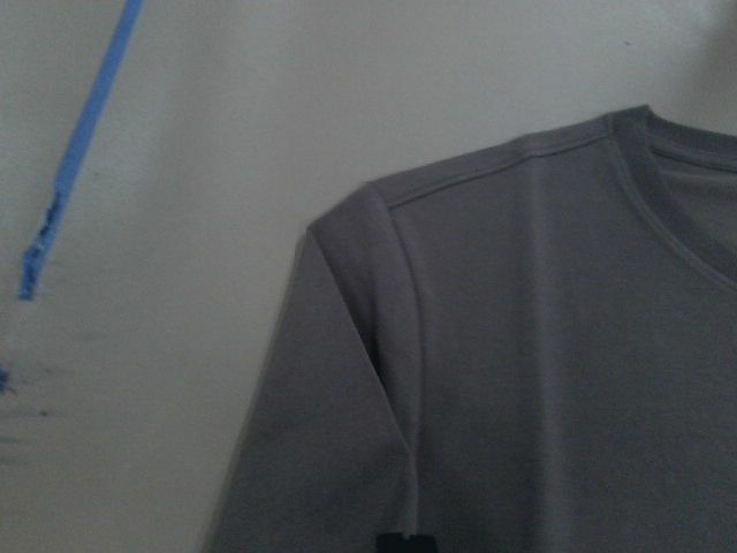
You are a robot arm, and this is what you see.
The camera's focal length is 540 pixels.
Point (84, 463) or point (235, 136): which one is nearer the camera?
point (84, 463)
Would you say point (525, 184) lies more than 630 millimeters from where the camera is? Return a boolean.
false
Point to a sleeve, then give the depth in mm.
(335, 403), 221 millimeters
